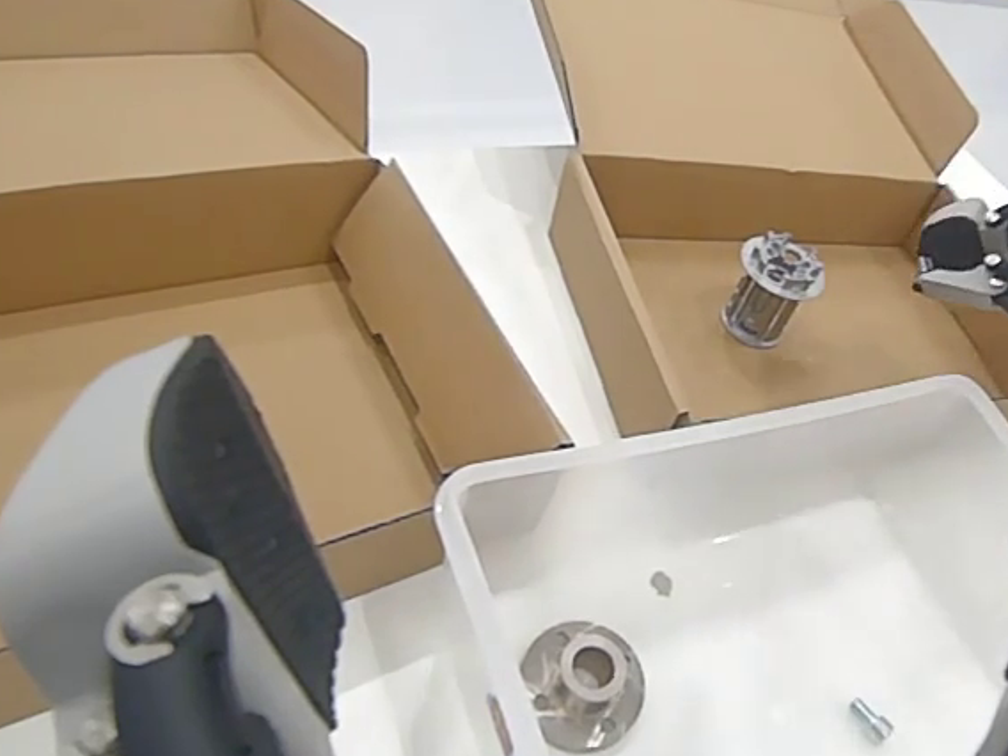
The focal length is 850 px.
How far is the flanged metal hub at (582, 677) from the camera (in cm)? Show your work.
Physical size ≈ 5.7 cm
Endpoints: (564, 623), (608, 749)
Apparent size = √((608 - 564)² + (749 - 623)²) = 133 px
Distance from the camera = focal length · physical size / apparent size = 850 · 5.7 / 133 = 36.4 cm
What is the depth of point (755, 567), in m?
0.457
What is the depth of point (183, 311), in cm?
45.0
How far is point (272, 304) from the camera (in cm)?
47.2
